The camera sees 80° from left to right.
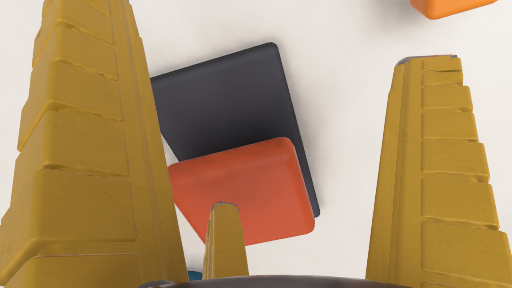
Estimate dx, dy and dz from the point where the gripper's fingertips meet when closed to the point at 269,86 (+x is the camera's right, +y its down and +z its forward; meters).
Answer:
(0.011, -0.024, 0.070)

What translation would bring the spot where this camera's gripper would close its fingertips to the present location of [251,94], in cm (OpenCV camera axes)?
(-0.1, -1.9, 7.3)

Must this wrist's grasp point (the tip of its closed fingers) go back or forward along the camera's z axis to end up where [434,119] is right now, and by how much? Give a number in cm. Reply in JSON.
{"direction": "back", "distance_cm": 4.7}

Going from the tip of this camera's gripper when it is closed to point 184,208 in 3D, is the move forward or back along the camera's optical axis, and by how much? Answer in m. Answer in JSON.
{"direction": "forward", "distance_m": 0.075}

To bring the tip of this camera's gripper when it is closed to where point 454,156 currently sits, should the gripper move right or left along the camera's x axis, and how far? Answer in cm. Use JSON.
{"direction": "right", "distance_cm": 5.1}

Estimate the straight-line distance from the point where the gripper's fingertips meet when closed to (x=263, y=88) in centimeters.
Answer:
7.5

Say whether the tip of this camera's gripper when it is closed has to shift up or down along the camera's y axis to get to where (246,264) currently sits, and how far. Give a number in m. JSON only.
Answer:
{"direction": "down", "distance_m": 0.062}

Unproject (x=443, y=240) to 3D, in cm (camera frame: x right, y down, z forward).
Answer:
(3.8, 2.0, 6.2)

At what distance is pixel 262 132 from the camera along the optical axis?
0.229m

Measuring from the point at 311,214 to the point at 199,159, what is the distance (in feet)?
0.299

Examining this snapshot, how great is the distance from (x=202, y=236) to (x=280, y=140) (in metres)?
0.099

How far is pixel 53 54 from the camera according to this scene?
6.3 cm

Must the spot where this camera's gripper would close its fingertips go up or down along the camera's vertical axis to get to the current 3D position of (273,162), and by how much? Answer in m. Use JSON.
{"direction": "down", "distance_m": 0.025}

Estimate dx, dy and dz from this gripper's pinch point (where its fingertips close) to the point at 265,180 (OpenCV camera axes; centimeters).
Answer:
(0.8, 3.7, 6.0)

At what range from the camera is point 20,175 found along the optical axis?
5.5cm

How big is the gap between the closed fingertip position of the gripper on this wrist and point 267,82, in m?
0.073

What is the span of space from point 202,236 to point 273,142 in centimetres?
9.6

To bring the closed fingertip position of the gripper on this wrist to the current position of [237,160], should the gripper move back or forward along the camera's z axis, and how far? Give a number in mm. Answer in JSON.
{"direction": "forward", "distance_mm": 55}

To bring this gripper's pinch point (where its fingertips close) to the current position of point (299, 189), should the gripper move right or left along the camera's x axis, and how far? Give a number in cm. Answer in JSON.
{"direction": "right", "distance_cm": 3.1}

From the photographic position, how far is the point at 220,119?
0.221m
